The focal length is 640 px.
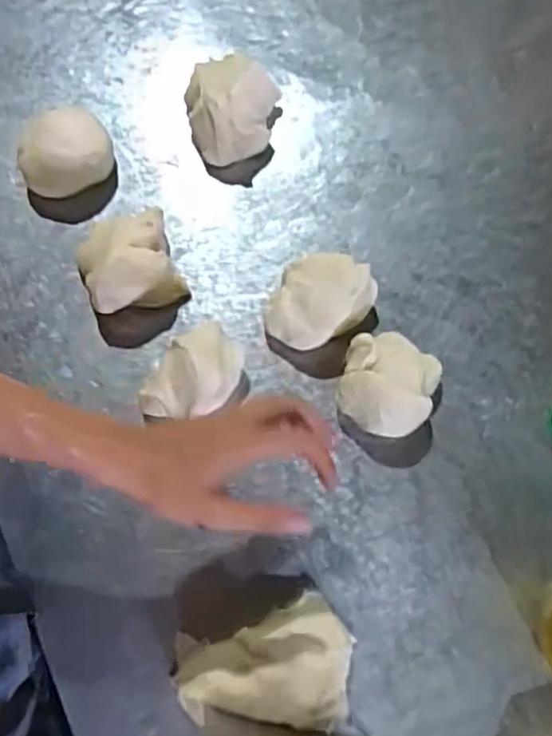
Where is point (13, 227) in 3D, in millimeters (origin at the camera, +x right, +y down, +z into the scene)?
(-264, -140, 636)

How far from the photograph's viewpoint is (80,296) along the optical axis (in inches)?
23.89

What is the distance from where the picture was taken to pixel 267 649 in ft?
1.592

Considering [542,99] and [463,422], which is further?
[542,99]

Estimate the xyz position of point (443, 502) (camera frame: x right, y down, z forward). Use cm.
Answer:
(14.6, 11.8, 55.6)

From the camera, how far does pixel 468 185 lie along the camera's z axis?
2.061ft

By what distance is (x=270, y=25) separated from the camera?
67.5 centimetres

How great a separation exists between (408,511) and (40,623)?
33.3cm

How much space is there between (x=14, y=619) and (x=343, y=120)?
1.787ft

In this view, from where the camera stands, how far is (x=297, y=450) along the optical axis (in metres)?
0.417

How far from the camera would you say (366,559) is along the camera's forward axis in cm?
54.3

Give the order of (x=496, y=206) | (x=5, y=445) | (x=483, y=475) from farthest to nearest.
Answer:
(x=496, y=206) > (x=483, y=475) > (x=5, y=445)

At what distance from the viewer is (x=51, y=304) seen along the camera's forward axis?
603mm

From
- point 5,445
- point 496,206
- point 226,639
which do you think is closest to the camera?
point 5,445

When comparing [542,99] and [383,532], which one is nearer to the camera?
[383,532]

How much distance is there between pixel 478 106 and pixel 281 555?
1.546 feet

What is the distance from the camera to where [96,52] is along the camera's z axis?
0.664 metres

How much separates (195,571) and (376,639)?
16.5 cm

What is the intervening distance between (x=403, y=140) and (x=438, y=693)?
1.656 ft

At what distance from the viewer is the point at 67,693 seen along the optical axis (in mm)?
514

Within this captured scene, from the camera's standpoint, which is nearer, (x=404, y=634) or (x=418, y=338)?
(x=404, y=634)

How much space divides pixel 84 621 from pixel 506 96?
63.2 cm

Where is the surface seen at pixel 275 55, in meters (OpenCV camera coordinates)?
(-0.001, -0.316, 0.663)
